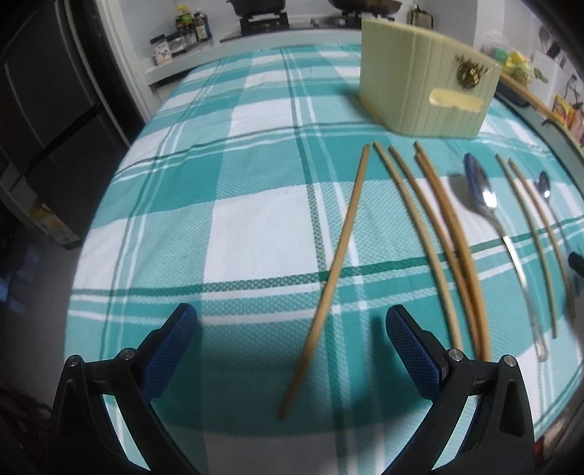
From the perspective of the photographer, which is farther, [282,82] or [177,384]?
[282,82]

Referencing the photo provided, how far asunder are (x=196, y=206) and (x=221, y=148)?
8.2cm

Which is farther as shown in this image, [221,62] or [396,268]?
[221,62]

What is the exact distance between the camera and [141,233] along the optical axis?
6.90 inches

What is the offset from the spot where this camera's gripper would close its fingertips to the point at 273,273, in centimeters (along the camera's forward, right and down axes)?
(1.3, -1.0, -1.4)

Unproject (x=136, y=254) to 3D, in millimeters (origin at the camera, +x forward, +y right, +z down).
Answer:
(164, -134, 11)

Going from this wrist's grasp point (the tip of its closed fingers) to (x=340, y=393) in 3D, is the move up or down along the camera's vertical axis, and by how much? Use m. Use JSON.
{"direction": "down", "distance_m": 0.049}

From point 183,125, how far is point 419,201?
312 mm

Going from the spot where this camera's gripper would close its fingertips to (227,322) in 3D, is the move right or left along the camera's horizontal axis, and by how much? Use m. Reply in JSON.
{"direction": "left", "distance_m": 0.038}

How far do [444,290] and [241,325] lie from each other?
13.2 centimetres

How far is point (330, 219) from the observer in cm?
16.1

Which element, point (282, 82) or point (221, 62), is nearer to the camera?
point (282, 82)

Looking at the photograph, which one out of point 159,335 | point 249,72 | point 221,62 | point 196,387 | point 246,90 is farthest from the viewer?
point 221,62

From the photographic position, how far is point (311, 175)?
7.33 inches

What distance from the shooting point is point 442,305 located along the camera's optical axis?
11.8 centimetres

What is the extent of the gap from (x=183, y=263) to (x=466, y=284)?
20.7cm

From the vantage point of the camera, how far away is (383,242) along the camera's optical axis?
14.7cm

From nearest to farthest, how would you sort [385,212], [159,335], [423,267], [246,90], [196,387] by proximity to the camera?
[159,335]
[196,387]
[423,267]
[385,212]
[246,90]

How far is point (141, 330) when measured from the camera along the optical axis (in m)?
0.130

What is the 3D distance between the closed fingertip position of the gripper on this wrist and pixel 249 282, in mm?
29

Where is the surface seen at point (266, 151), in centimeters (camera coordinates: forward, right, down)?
(21.1, -2.3, -9.0)

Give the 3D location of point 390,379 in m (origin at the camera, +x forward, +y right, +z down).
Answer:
(0.102, 0.057, 0.078)

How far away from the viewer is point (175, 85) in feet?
1.743

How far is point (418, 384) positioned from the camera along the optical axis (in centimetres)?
6.7

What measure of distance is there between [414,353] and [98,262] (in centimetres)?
26.0

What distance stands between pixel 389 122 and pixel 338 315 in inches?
8.48

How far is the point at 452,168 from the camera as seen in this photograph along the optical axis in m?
0.179
